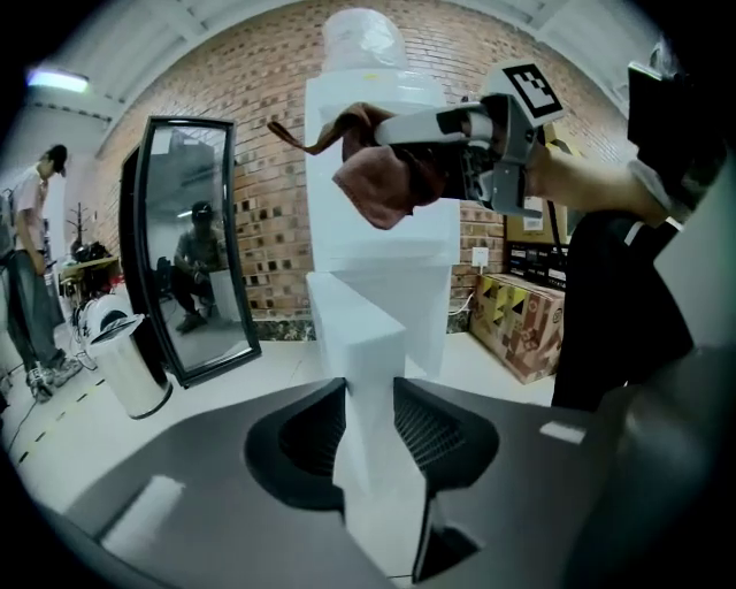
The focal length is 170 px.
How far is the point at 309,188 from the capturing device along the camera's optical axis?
28.8 cm

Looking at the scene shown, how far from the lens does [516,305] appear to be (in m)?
0.48

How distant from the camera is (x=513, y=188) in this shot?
11.8cm

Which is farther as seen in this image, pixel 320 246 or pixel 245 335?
pixel 245 335

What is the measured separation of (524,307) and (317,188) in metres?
0.67

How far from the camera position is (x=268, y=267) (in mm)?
746

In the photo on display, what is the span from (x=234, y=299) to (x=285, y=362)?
1.115ft

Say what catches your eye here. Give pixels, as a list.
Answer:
- leaning mirror (190, 242)
- water bottle (361, 40)

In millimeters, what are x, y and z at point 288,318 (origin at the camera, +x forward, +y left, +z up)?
(809, 390, -124)

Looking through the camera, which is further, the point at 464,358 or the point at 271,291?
the point at 271,291

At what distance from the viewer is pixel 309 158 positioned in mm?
271

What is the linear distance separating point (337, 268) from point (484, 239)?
73.9cm

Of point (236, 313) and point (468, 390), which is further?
point (236, 313)

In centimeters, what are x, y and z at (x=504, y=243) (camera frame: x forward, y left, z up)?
(70.0, -66.9, 24.3)

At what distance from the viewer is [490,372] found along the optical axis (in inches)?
20.48

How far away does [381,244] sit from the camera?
322 millimetres

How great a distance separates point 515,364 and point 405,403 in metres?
0.66

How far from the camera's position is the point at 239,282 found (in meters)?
0.59
